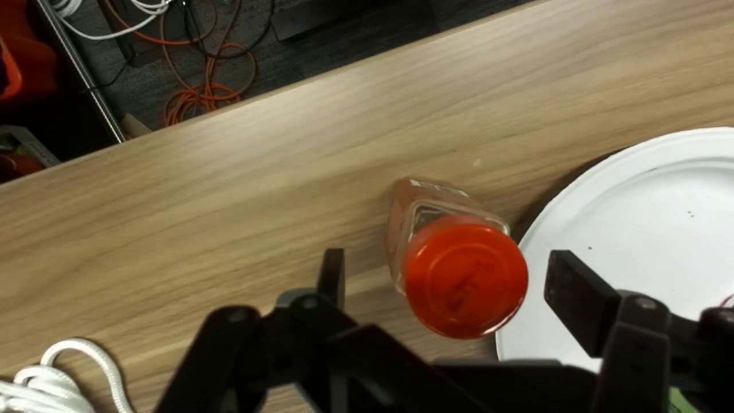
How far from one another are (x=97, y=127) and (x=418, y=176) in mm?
1394

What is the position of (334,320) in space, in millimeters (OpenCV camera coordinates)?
(-9, 29, 109)

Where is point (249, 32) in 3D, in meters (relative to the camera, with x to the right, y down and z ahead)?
(-0.357, -0.529, 1.260)

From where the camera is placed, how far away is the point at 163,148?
0.808ft

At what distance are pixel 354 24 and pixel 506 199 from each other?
1.14m

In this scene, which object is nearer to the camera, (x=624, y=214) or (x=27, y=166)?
(x=624, y=214)

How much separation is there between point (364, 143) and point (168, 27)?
128.7cm

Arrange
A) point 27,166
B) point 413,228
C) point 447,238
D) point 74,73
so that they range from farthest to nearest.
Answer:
point 74,73 → point 27,166 → point 413,228 → point 447,238

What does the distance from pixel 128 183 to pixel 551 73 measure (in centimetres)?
25.3

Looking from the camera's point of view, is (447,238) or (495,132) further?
(495,132)

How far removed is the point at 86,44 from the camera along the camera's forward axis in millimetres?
1288

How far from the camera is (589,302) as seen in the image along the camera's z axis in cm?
13.1

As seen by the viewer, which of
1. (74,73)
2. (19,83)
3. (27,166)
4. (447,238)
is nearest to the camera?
(447,238)

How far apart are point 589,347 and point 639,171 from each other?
136 mm

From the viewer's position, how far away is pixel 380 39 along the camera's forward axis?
1.25 m

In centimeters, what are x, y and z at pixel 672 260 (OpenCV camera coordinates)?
(18.7, 3.2, 25.8)

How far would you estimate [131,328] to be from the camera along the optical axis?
269mm

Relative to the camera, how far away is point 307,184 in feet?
0.82

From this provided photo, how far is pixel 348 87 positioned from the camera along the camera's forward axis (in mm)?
239

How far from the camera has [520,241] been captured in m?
0.26

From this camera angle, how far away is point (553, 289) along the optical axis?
155mm

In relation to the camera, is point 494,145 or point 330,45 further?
point 330,45

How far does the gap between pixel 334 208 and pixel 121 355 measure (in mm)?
170
